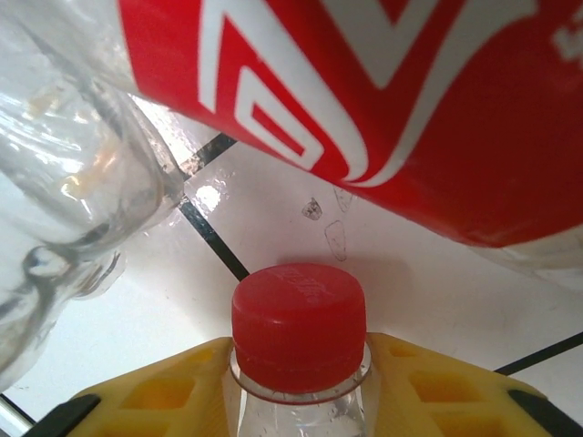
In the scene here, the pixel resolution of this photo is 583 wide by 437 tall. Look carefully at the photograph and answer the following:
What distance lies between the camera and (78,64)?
0.270 ft

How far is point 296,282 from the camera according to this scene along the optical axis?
0.080m

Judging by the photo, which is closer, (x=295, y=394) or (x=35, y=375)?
(x=295, y=394)

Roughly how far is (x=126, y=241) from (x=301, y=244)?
48mm

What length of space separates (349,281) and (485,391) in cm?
3.2

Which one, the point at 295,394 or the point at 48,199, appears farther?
the point at 48,199

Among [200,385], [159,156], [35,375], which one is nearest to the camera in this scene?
[200,385]

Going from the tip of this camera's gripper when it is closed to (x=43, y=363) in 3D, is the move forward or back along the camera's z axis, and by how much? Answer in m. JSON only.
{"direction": "forward", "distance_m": 0.024}

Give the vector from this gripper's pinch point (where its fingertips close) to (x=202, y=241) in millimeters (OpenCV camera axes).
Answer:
(-26, -29, 4)

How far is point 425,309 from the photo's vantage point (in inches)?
3.91

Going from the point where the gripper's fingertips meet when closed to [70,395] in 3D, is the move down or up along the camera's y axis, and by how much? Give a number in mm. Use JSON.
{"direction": "down", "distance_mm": 24}

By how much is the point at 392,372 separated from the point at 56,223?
0.094 m

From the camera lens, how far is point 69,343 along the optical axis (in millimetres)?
113

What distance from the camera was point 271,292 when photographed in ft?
0.250

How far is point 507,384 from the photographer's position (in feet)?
0.208

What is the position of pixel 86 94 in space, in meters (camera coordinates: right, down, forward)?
(-0.049, -0.031, 0.086)

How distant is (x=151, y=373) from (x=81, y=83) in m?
0.068

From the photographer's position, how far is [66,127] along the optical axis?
0.292ft

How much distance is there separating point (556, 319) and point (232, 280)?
9.0 centimetres

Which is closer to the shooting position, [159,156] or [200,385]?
[200,385]

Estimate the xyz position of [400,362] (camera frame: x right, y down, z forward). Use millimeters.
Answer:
(22, 29, 73)

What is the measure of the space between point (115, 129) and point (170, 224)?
0.027 meters

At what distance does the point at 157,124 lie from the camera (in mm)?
87

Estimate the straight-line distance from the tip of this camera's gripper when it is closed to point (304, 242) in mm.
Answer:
29

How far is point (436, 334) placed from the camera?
10.2 centimetres

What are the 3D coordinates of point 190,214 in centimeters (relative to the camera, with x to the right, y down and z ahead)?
(-2.6, -0.2, 9.4)

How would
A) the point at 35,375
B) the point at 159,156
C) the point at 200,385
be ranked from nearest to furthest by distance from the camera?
the point at 200,385, the point at 159,156, the point at 35,375
